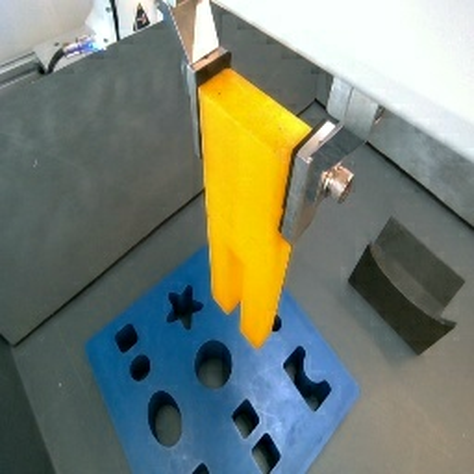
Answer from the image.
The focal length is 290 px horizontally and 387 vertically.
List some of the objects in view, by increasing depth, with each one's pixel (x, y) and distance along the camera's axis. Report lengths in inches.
blue shape sorting board: [271, 408], 12.3 in
black curved block: [402, 280], 17.5 in

